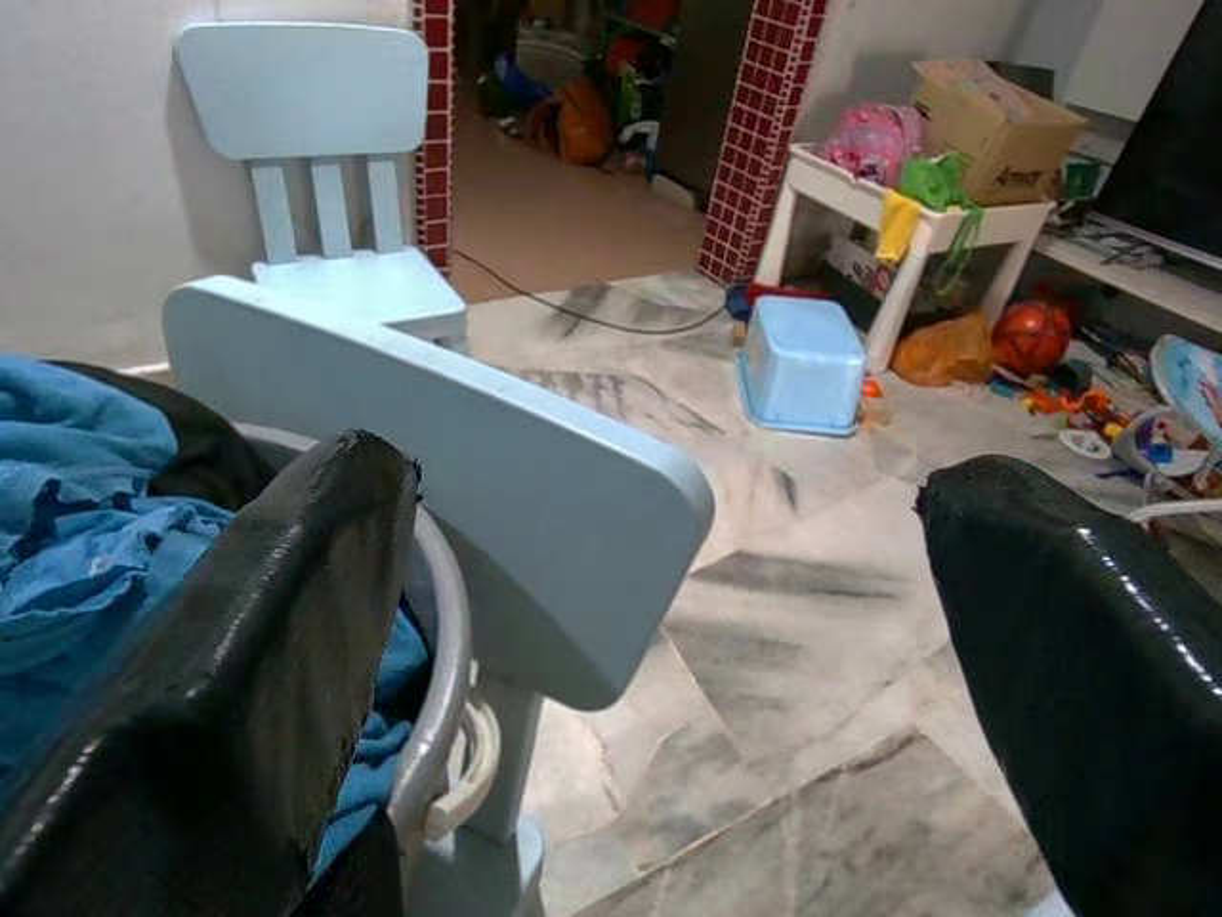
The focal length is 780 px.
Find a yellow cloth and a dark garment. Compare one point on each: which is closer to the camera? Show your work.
Yellow cloth: at (902, 211), depth: about 168.1 cm
Dark garment: at (218, 469), depth: about 42.2 cm
Comparison: 42.2 < 168.1
Closer: dark garment
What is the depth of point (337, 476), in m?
0.081
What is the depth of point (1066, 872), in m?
0.075
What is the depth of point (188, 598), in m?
0.063
